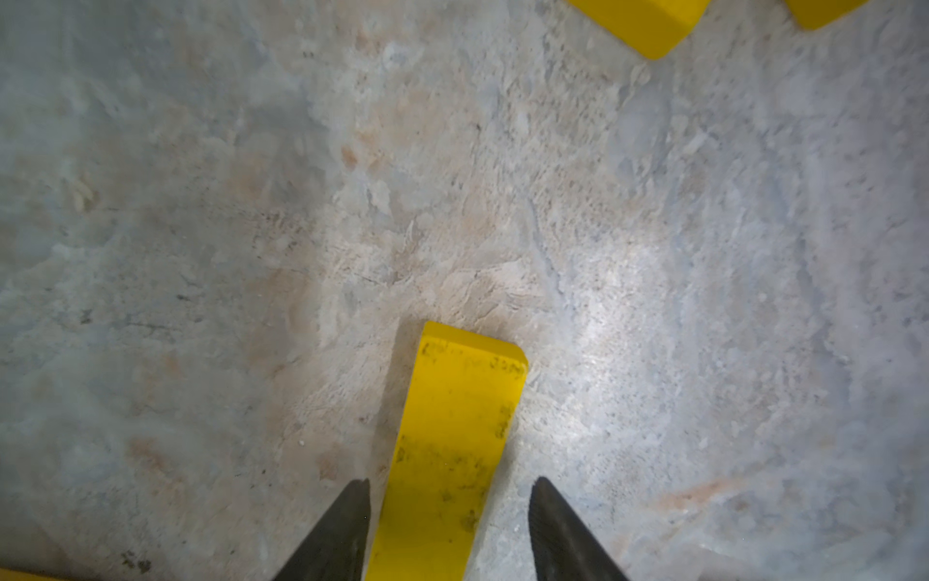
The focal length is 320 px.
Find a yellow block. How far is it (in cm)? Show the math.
Position in the image: (469, 370)
Edge pixels: (394, 450), (493, 473)
Size in pixels = sqrt((493 - 394)^2 + (473 - 450)^2) = 102 px
True size: about 2.8 cm
Depth = focal length * true size / size in pixels = 320 * 2.8 / 102 = 8.8 cm
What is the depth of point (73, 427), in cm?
10.4
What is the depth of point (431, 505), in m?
0.092
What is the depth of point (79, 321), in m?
0.097
